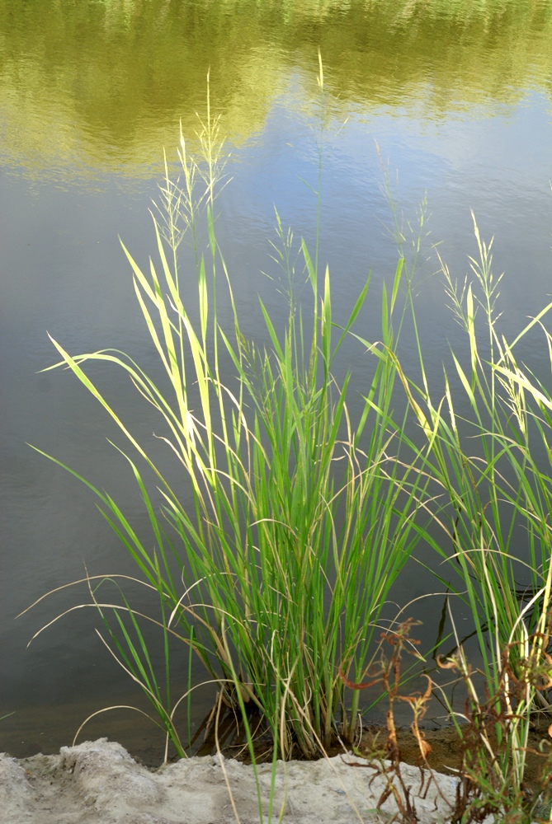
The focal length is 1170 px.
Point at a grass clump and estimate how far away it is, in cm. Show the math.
Pixel: (257, 484)
Endpoints: (207, 124), (286, 756)
Apparent size = sqrt((286 - 207)^2 + (756 - 124)^2) = 637 px
True size ≈ 108.0 cm
Depth = focal length * true size / apparent size = 1170 * 108.0 / 637 = 198.4 cm
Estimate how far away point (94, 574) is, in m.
2.407
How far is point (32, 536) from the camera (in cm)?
247.9
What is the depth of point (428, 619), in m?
2.375
